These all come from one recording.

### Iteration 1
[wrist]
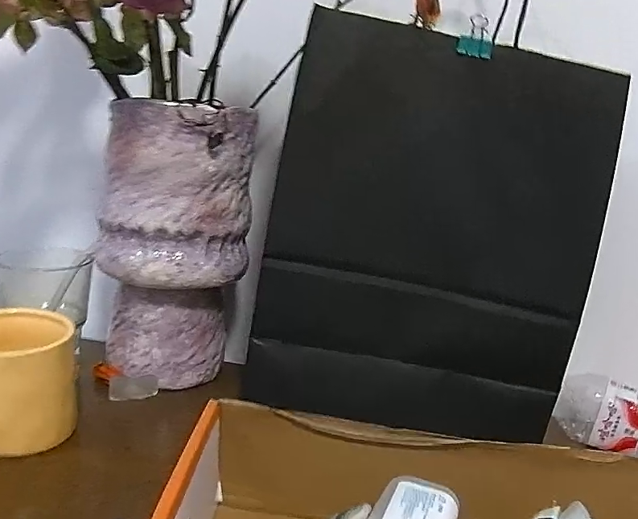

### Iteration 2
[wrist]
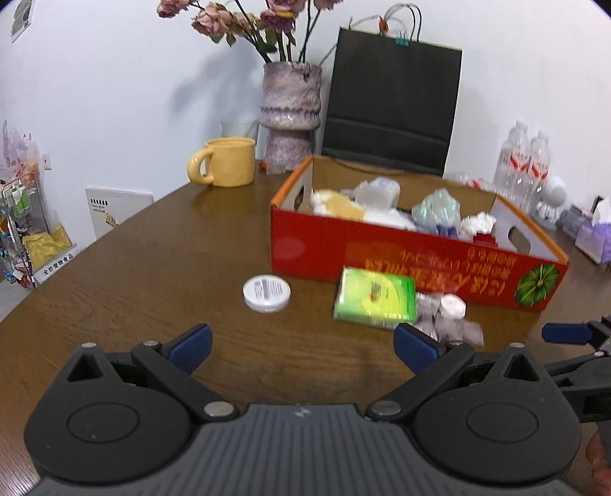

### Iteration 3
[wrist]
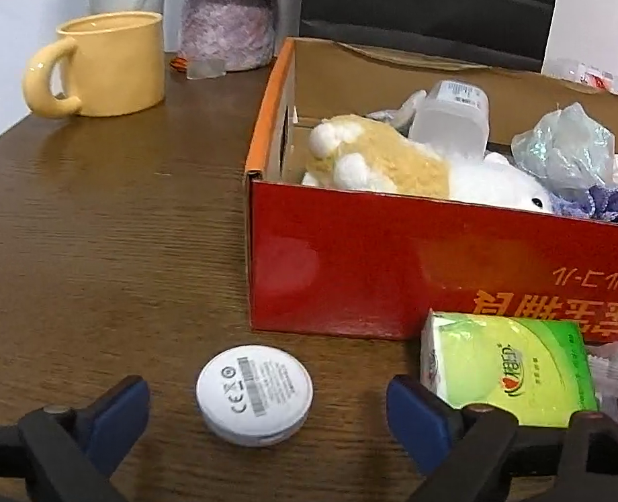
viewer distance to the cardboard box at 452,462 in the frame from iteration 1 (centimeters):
33.3
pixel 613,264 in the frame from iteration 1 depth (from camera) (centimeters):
54.8
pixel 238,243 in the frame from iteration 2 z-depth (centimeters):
32.9
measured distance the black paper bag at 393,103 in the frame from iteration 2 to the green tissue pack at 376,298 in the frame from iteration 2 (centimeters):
43.1
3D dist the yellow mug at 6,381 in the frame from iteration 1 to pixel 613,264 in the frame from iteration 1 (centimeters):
53.9
